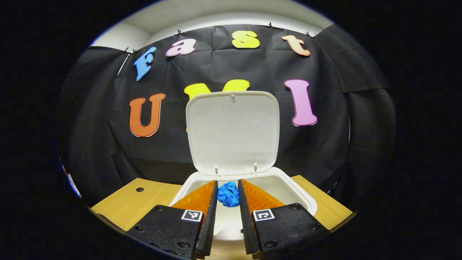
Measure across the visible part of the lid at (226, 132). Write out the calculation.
Actual size ≈ 18.9 cm
Edge pixels: (188, 135), (279, 130)
Size in pixels = sqrt((279 - 188)^2 + (135 - 130)^2) = 91 px
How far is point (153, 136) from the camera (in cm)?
54.6
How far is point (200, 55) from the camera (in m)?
0.553
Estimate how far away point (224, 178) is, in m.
0.225
